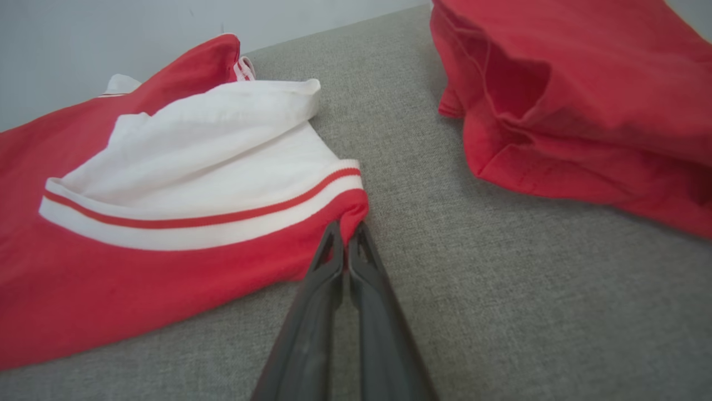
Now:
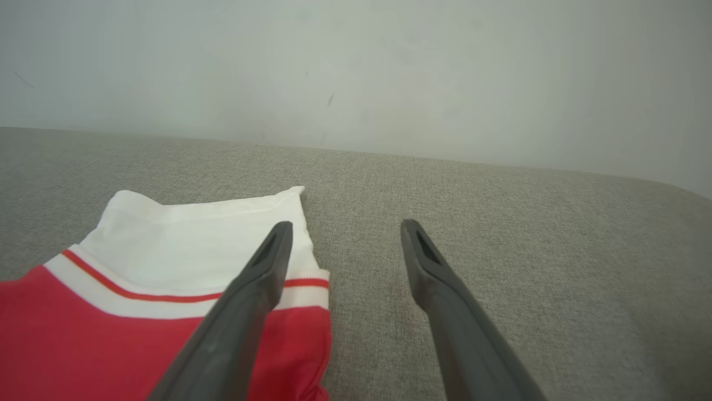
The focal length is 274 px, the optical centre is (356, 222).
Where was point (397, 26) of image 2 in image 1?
out of view
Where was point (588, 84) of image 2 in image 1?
out of view
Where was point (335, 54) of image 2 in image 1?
out of view
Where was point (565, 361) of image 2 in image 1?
[382, 76]
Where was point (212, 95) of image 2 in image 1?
[131, 64]
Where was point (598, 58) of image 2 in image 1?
out of view
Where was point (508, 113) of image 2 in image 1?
out of view
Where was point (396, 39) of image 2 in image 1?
out of view
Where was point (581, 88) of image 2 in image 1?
out of view
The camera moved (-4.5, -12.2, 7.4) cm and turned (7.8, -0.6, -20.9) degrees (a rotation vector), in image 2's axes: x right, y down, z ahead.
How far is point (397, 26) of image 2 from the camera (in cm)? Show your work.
In image 1: out of view, so can't triangulate
Depth by eye ≈ 28.8 cm
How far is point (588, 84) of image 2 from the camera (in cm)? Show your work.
In image 1: out of view, so can't triangulate
Depth by eye ≈ 27.8 cm
